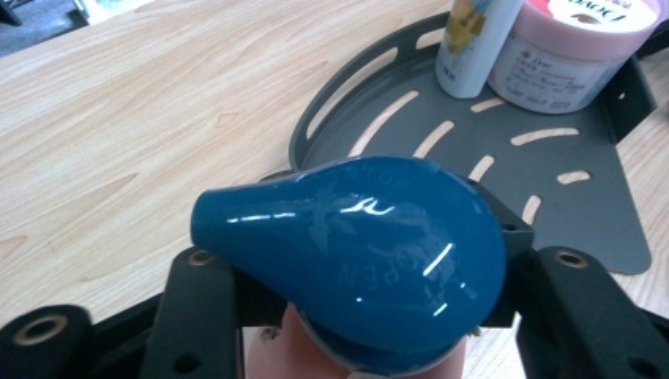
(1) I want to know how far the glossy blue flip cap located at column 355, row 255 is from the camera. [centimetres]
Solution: 6.2
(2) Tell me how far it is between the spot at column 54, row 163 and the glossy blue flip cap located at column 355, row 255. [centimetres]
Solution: 27.0
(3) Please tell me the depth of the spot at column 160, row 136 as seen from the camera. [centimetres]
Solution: 25.3
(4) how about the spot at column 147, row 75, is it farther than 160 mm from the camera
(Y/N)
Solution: Y
